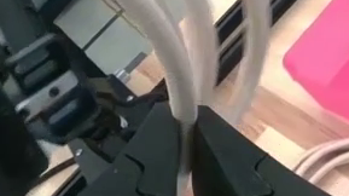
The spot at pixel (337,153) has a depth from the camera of 38.0 cm.
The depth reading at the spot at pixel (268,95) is 46.7 cm.
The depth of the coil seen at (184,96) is 9.2 cm.
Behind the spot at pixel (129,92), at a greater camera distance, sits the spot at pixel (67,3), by 20.2 cm.
